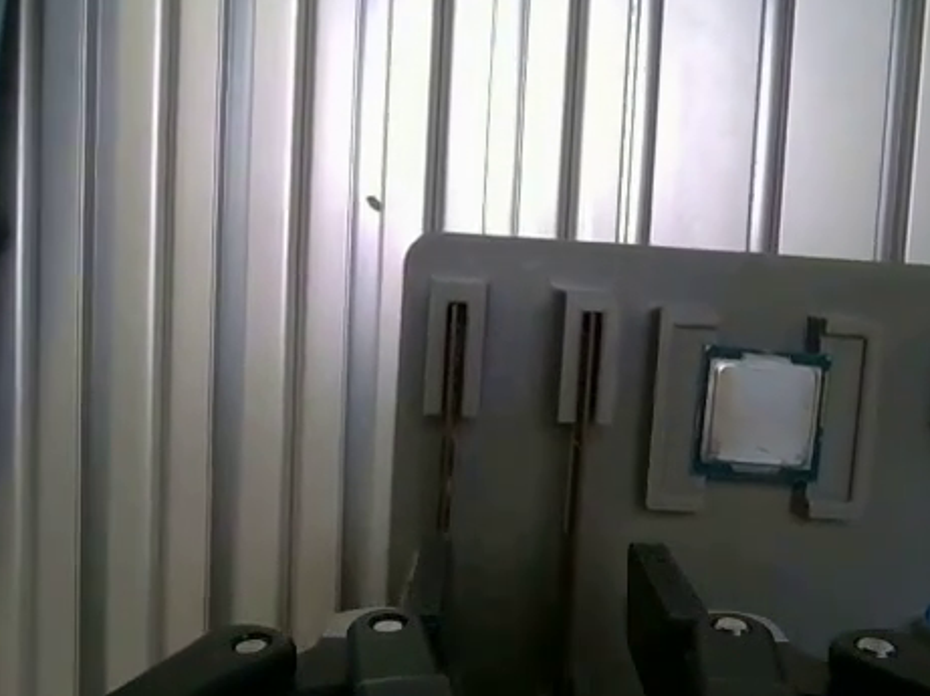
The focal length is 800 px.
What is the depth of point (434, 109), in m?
0.233
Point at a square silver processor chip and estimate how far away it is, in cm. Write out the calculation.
Pixel: (761, 408)
Opposite edges: (755, 474), (766, 354)
Apparent size = √((766 - 755)² + (474 - 354)²) = 121 px
Real size ≈ 3.4 cm
Distance from the camera = focal length × real size / apparent size = 800 × 3.4 / 121 = 22.5 cm
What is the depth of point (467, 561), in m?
0.234
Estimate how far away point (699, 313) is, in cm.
22.4
